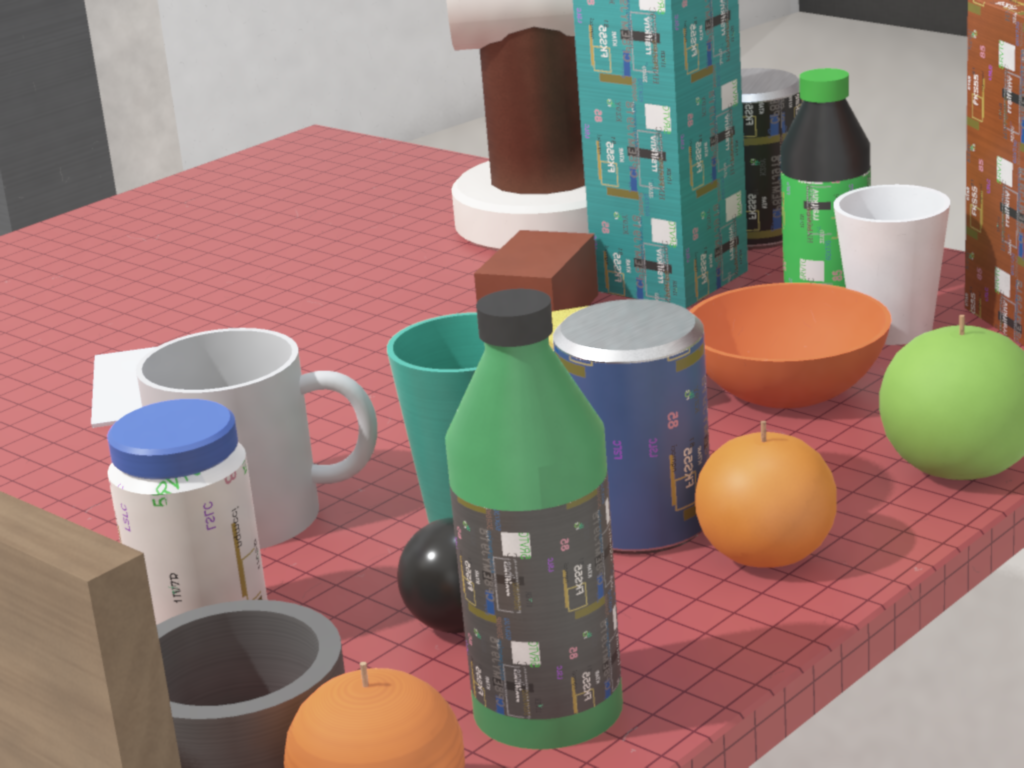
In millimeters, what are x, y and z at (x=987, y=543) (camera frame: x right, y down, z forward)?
(236, 79, 995)

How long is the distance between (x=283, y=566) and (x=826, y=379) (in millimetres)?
316

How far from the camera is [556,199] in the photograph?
1.402 metres

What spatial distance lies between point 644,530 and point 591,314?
11.0 cm

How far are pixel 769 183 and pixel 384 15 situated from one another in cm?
261.5

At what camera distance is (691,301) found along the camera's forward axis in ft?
4.236

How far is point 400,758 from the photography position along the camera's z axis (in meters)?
0.760

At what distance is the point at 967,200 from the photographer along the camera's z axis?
1221 mm

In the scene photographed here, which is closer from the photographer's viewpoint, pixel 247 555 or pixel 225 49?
pixel 247 555

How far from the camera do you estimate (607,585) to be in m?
0.835

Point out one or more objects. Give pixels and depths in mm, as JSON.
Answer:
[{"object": "jar", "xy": [186, 504], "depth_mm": 896}, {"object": "bottle", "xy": [533, 537], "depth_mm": 805}]

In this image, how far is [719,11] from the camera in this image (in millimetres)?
1252

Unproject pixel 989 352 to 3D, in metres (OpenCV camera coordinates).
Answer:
(0.240, -0.016, 1.007)

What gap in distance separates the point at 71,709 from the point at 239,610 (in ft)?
0.930

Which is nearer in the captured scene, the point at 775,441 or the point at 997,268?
the point at 775,441

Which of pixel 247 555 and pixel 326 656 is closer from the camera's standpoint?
pixel 326 656

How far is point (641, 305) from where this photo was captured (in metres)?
1.002

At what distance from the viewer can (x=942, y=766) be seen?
6.317 feet
